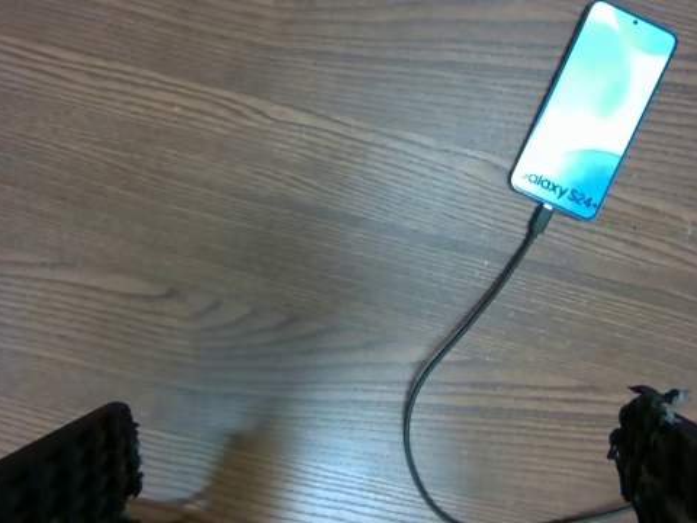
1. Determine the axial distance between the fingertips and the phone seen at <622, 48>. Answer in centimeters. Tell me briefly.
Roughly 32.6cm ahead of the tips.
2. How big a vertical shift, in the gripper frame, aims the gripper at the phone seen at <622, 48>? Answer in centimeters. Tell me briefly.
It's 6.2cm up.
3. Tell me the sideways distance I'd have to cover to line up with the phone seen at <622, 48>. Answer in centimeters. Tell me briefly.
19.9cm right to line up with the phone seen at <622, 48>.
